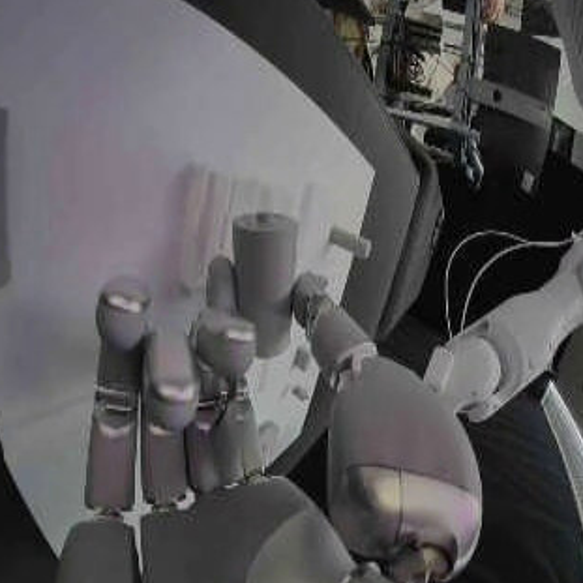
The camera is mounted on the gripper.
From the camera's viewpoint, the closer of the surface at column 392, row 162 and the surface at column 87, row 328 is the surface at column 87, row 328.
The estimated depth of the surface at column 308, row 229 from the camera is 24 centimeters.
From where the picture was taken, the surface at column 332, row 96 is about 22 centimeters away.
The range from the camera to the surface at column 289, row 424 is 38 centimeters.
Relative to the camera, the surface at column 282, row 186 sits at a depth of 20 centimeters.
